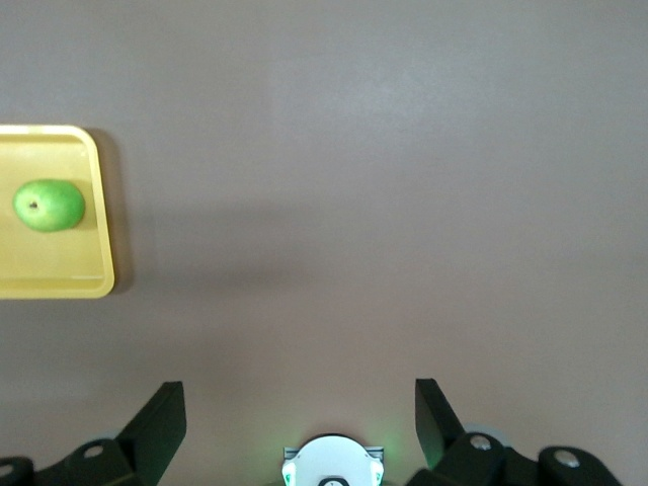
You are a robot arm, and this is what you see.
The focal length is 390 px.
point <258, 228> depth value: 62.5 cm.
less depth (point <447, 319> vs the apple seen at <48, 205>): The apple seen at <48, 205>.
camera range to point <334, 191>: 61.1 cm.
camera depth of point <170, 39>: 55.6 cm.
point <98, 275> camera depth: 64.2 cm.
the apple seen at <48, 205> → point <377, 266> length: 49.3 cm.
